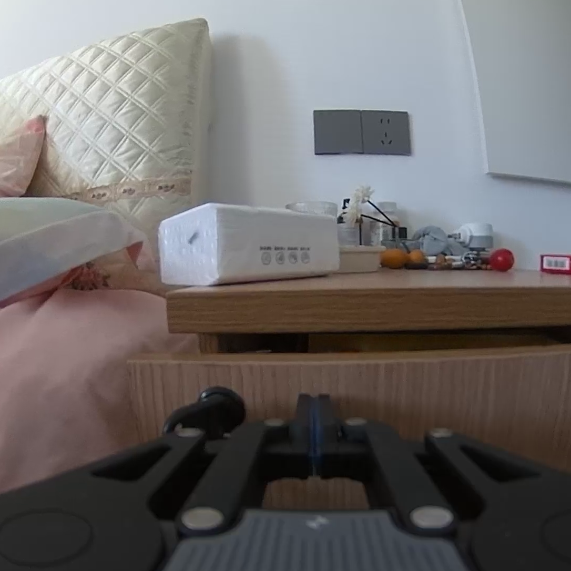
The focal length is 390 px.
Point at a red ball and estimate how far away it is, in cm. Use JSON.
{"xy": [500, 258], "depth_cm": 43.9}
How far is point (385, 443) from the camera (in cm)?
9.5
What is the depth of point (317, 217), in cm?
32.7
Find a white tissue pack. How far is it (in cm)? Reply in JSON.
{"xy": [211, 244], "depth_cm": 25.6}
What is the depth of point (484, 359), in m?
0.159
